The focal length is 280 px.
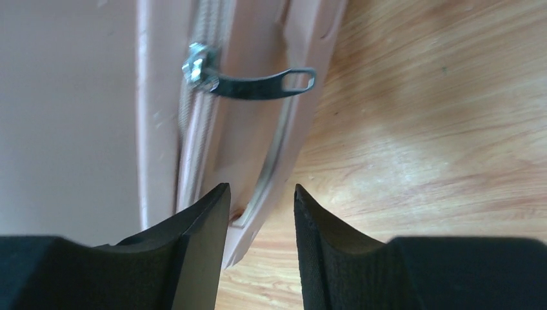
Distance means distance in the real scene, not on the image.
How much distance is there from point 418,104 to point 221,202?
0.13 meters

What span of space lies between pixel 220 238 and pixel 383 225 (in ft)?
0.43

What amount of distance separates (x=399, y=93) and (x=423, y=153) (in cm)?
3.9

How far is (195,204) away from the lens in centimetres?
10.8

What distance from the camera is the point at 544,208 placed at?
13.7cm

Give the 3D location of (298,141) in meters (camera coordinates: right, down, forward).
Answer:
(0.015, -0.006, 0.154)

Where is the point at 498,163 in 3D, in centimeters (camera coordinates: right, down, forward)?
(11.9, 0.5, 14.4)

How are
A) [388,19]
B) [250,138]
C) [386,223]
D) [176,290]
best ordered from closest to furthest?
[176,290]
[250,138]
[388,19]
[386,223]

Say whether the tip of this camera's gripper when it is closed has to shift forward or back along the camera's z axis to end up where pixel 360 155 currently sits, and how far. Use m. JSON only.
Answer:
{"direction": "forward", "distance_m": 0.047}

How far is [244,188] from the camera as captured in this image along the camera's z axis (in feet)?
0.52

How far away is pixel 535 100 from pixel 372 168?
0.09 m

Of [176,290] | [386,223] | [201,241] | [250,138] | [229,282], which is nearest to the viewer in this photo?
[176,290]

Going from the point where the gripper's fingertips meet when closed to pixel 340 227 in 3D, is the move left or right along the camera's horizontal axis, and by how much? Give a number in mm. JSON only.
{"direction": "right", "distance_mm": 28}

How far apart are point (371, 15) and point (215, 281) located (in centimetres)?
16.6

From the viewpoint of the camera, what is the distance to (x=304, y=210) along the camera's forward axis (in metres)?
0.10

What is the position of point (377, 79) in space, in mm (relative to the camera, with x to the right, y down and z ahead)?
(67, -46, 173)

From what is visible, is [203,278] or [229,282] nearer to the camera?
[203,278]

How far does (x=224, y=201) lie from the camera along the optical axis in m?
0.12

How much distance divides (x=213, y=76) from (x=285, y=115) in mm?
45

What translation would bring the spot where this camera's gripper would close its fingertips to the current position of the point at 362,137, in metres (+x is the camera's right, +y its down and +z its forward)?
(0.069, -0.031, 0.042)

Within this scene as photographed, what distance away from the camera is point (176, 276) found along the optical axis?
0.213 feet

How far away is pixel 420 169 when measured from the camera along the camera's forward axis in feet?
0.56

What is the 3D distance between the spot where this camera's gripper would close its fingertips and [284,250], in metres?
0.16

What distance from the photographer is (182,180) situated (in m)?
0.13

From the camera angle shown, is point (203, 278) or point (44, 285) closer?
point (44, 285)

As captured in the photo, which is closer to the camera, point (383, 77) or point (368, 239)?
point (368, 239)

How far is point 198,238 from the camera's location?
0.08 metres
